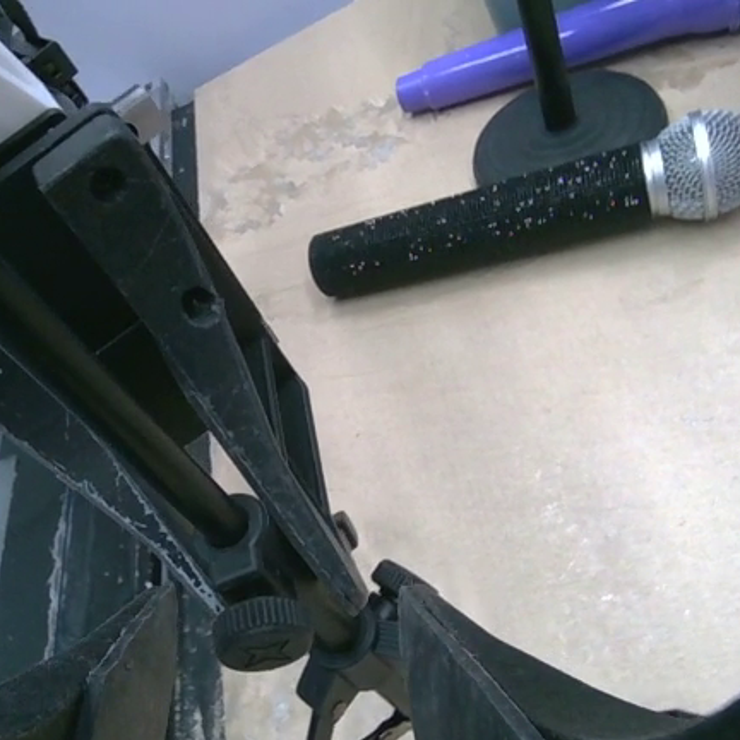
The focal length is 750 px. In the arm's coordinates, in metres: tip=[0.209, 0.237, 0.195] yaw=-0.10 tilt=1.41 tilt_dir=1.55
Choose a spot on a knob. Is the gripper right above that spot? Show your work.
Knob: at (261, 631)
Spot straight below the gripper: (324, 634)
Gap right in the image ~ -0.012 m
Gap up in the image ~ 0.001 m
Image right, in the arm's axes = (cos(yaw), sin(yaw)) = (cos(-0.10), sin(-0.10)) = (0.995, -0.100)
Image up, in the arm's axes = (-sin(yaw), cos(yaw)) = (0.100, 0.995)
Move = gap right * image right + gap up * image up = -0.012 * (0.995, -0.100) + 0.001 * (0.100, 0.995) = (-0.012, 0.002) m
Target = tip + move = (0.209, 0.237) + (-0.012, 0.002) = (0.197, 0.239) m
Length of the move = sqrt((-0.012)**2 + 0.002**2) = 0.012 m
Lined up (within 0.02 m)? 0.012 < 0.02, so yes
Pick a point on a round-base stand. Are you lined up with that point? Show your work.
Round-base stand: at (560, 129)
Spot straight below the gripper: (324, 634)
Gap right in the image ~ 0.101 m
Gap up in the image ~ 0.328 m
Image right, in the arm's axes = (cos(yaw), sin(yaw)) = (cos(-0.10), sin(-0.10)) = (0.995, -0.100)
Image up, in the arm's axes = (-sin(yaw), cos(yaw)) = (0.100, 0.995)
Move = gap right * image right + gap up * image up = 0.101 * (0.995, -0.100) + 0.328 * (0.100, 0.995) = (0.133, 0.316) m
Target = tip + move = (0.209, 0.237) + (0.133, 0.316) = (0.342, 0.553) m
Length of the move = sqrt(0.133**2 + 0.316**2) = 0.343 m
Lined up (within 0.02 m)? 0.343 >= 0.02, so no
